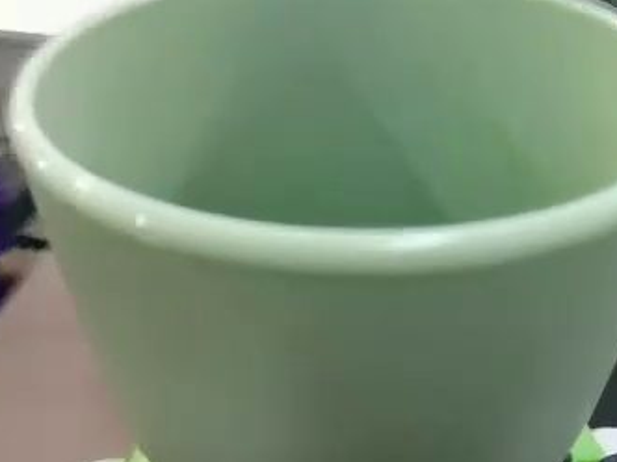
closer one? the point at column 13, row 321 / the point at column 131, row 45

The point at column 131, row 45

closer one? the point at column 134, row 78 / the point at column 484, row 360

The point at column 484, row 360

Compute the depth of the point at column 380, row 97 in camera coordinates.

Approximately 0.123 meters

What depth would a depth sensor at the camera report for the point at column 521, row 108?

Approximately 0.110 meters

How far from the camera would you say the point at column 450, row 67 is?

Approximately 0.116 meters

